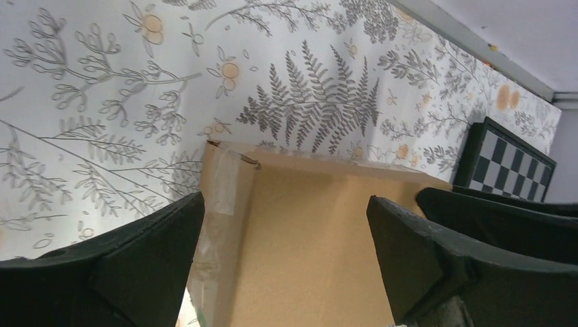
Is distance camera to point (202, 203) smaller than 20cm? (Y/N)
Y
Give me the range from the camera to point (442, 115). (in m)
0.371m
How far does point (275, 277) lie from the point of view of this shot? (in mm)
157mm
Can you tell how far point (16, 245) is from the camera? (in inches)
6.8in
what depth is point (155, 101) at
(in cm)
19.7cm
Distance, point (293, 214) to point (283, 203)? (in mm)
9mm
